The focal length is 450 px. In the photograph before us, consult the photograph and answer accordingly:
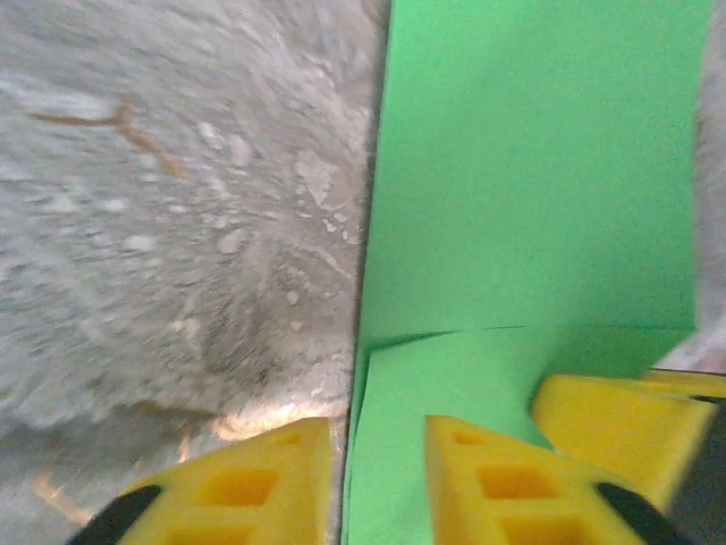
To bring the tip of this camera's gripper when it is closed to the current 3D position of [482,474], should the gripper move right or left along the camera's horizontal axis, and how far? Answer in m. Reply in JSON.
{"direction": "right", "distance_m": 0.016}

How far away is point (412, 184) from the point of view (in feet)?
0.334

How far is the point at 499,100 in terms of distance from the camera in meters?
0.107

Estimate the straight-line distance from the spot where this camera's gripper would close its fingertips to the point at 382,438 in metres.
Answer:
0.031

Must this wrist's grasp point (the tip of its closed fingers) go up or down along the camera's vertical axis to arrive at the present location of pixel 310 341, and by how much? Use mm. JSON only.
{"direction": "up", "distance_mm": 20}

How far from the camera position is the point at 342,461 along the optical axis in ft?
0.388

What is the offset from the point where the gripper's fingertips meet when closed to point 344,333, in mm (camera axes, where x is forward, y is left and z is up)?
(13, 7, 21)

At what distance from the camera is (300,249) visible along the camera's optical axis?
93mm

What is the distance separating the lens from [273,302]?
0.307 ft

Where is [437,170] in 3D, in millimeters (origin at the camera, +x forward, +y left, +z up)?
(104, -16, 24)

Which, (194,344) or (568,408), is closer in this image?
(194,344)

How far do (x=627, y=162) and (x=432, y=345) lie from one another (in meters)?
0.087

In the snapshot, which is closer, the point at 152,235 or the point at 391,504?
the point at 152,235

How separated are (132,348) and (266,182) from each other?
4.0 centimetres

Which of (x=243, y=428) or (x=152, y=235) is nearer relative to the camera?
(x=152, y=235)

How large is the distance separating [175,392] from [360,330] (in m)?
0.043

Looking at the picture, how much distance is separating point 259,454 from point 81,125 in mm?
59

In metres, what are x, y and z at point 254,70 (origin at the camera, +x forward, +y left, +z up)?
(0.078, 0.020, 0.036)

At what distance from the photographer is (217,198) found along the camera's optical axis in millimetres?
81

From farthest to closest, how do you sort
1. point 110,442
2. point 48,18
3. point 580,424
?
point 580,424 → point 110,442 → point 48,18

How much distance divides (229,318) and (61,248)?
31 mm

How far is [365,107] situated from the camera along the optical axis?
0.298 ft

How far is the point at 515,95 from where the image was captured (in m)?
0.109

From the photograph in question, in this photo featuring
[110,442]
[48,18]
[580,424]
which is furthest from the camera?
[580,424]

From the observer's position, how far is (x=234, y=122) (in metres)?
0.079

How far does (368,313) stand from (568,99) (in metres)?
0.079

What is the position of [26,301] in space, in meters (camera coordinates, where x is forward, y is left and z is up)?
(0.071, 0.055, -0.005)
